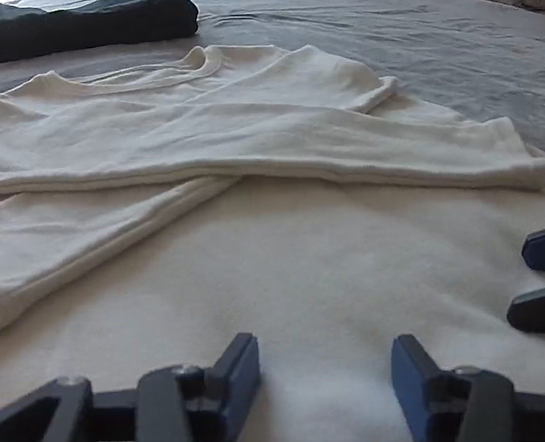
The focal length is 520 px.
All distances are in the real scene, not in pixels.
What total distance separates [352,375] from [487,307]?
0.202ft

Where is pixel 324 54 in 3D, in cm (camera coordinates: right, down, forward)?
(4.5, -15.0, 45.2)

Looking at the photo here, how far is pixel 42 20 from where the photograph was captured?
51.1 cm

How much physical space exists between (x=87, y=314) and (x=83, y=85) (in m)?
0.269

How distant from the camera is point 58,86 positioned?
394mm

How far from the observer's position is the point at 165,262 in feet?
0.660

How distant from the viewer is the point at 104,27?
536 millimetres

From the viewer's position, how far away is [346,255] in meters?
0.205

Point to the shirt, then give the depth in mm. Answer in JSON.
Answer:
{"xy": [219, 152], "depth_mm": 260}

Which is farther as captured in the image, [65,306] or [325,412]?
[65,306]

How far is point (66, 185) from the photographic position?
25.1 cm

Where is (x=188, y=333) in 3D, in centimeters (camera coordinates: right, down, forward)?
(-2.8, 3.7, 16.6)

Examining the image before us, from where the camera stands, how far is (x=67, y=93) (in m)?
0.387

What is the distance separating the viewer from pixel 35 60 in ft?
1.639

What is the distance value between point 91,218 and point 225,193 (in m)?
0.065

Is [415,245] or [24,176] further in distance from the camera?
[24,176]

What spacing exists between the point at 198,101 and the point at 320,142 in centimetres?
11.5

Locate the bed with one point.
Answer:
[400,28]

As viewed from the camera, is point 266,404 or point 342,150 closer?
point 266,404
